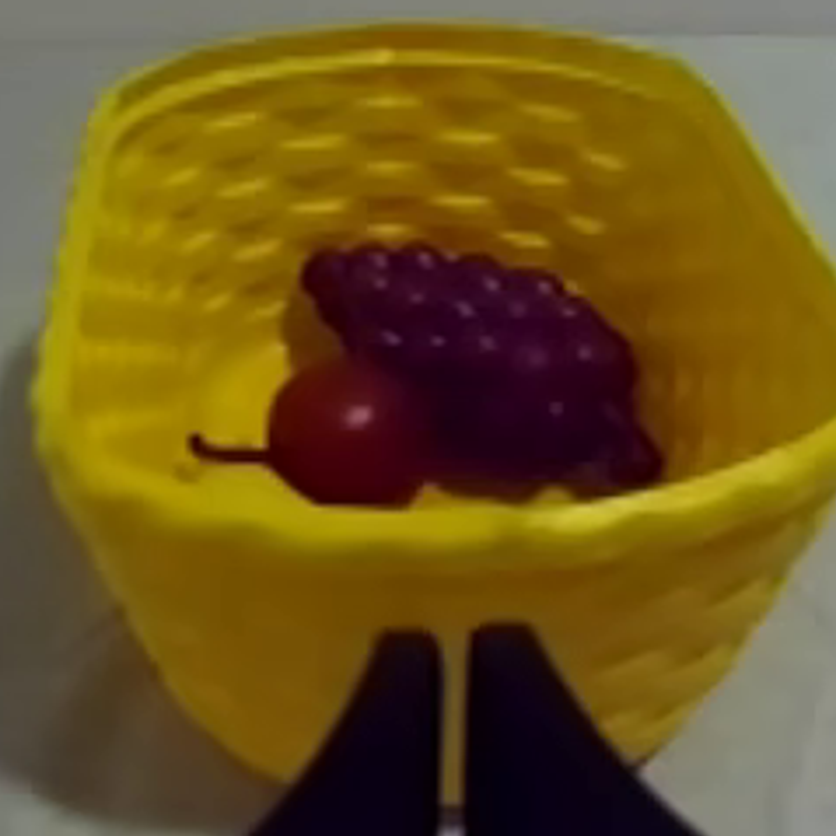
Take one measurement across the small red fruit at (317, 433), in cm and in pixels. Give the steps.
Physical span: about 3.9 cm
Opposite edges: (297, 486), (345, 362)
Span in pixels = sqrt((345 - 297)^2 + (486 - 362)^2) = 133 px
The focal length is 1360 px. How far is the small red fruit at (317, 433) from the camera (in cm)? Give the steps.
Depth = focal length * physical span / span in pixels = 1360 * 3.9 / 133 = 39.9 cm
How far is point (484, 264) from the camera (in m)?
0.430
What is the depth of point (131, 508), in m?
0.257
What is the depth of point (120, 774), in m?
0.334
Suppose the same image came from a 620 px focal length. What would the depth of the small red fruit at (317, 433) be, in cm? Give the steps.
Depth = focal length * physical span / span in pixels = 620 * 3.9 / 133 = 18.2 cm
